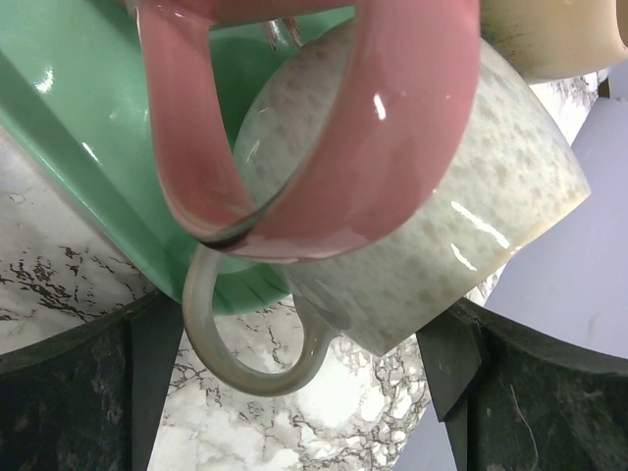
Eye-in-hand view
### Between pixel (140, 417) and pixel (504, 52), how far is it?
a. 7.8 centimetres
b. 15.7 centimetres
b. 15.7 centimetres

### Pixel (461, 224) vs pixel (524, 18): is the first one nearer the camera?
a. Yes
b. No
a. Yes

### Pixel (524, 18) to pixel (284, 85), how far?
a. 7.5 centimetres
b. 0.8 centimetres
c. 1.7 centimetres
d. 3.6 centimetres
a. 7.5 centimetres

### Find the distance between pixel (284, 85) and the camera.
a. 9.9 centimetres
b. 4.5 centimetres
a. 9.9 centimetres

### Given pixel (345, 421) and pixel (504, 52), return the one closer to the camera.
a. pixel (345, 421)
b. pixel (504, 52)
b. pixel (504, 52)

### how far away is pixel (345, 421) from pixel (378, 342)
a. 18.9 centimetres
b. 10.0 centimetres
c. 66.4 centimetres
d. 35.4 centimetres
a. 18.9 centimetres

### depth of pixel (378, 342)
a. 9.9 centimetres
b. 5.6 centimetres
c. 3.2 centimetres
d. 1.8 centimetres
a. 9.9 centimetres

